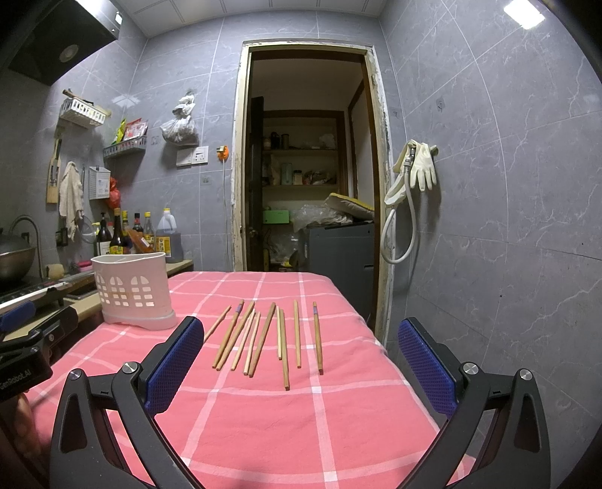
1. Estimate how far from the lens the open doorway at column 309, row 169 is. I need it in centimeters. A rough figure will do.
The z-distance from the camera to the open doorway at column 309, row 169 is 228 centimeters.
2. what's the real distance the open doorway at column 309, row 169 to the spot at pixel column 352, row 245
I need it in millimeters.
The distance from the open doorway at column 309, row 169 to the spot at pixel column 352, row 245 is 1191 millimeters.
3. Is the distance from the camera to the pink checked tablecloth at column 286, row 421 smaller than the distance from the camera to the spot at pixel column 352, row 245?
Yes.
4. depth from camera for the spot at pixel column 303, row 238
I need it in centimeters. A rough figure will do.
The camera sees the spot at pixel column 303, row 238 at a depth of 159 centimeters.
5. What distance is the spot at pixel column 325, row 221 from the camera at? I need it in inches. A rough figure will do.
The camera is separated from the spot at pixel column 325, row 221 by 60 inches.
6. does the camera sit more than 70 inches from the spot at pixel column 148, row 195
No.
